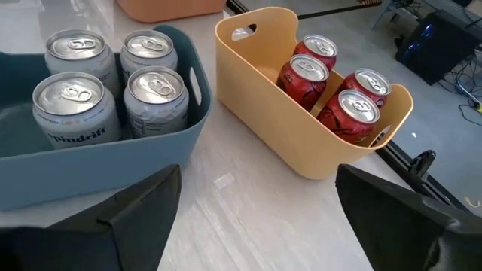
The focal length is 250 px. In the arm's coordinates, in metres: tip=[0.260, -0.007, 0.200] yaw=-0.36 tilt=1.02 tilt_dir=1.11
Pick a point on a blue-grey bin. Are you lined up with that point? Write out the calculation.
Blue-grey bin: pixel (160, 153)
Where the gripper would land, going straight down: (219, 262)
Error right in the picture ≈ -0.072 m
Error up in the picture ≈ 0.077 m
Picture right, in the arm's axes = (cos(yaw), sin(yaw)) = (cos(-0.36), sin(-0.36)) = (0.936, -0.352)
Picture up, in the arm's axes = (-sin(yaw), cos(yaw)) = (0.352, 0.936)
Move = error right × picture right + error up × picture up = -0.072 × (0.936, -0.352) + 0.077 × (0.352, 0.936) = (-0.040, 0.097) m
Goal = tip + move = (0.260, -0.007) + (-0.040, 0.097) = (0.220, 0.090) m
Distance to move = √((-0.040)² + 0.097²) = 0.105 m
Lined up (within 0.02 m)? 0.105 ≥ 0.02, so no
